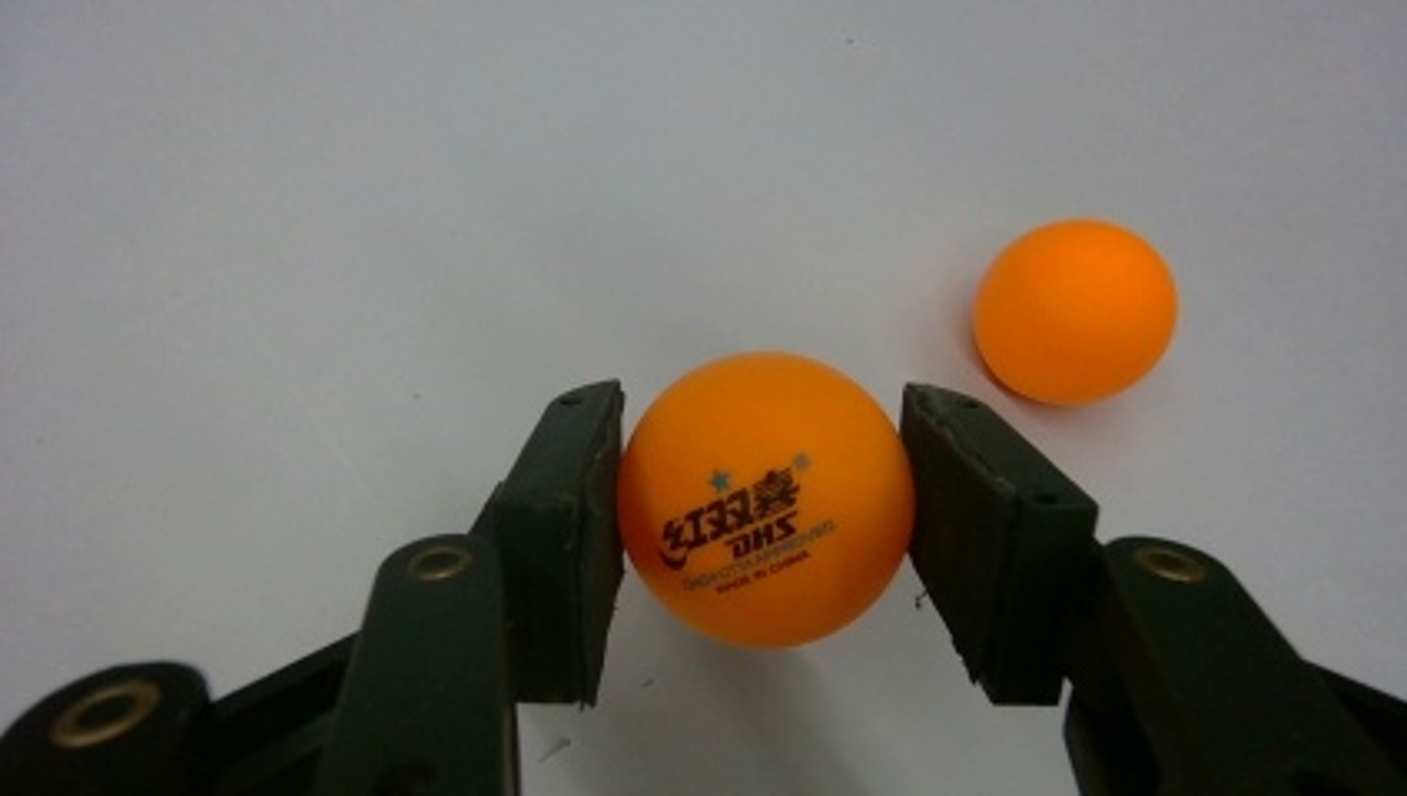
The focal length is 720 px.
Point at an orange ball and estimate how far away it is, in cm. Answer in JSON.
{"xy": [764, 489], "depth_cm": 7.0}
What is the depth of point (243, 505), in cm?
13.7
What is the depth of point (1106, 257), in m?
0.14
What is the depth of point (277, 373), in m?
0.15
